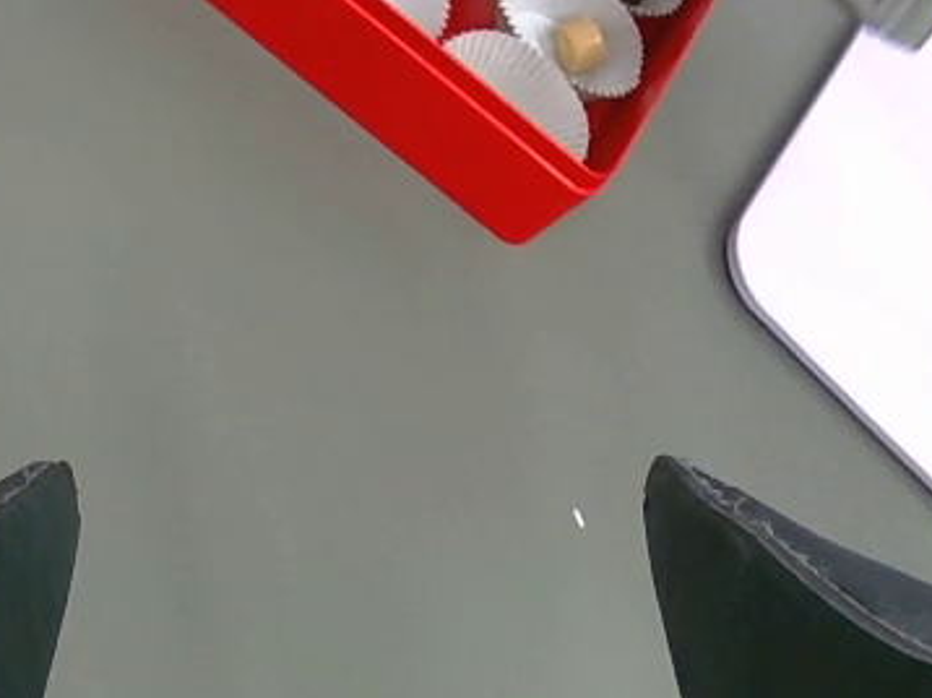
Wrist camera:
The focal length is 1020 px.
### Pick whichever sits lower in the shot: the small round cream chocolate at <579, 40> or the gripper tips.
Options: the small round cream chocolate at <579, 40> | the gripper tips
the gripper tips

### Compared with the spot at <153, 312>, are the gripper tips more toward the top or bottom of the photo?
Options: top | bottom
bottom

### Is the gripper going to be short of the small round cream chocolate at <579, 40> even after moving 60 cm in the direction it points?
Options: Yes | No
No

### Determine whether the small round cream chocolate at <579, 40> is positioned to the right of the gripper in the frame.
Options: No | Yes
Yes

